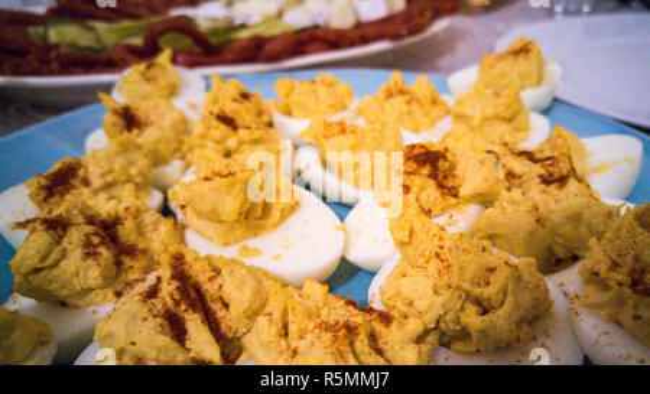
the egg white half at x=288, y=243 camera range = 6.0 in.
depth reading for the deviled egg at x=260, y=227 = 6.1 in.
distance between the egg white half at x=288, y=243 and the deviled egg at x=260, y=227 = 0.4 in.
point x=301, y=114 or point x=523, y=311 farther away = Point x=301, y=114.
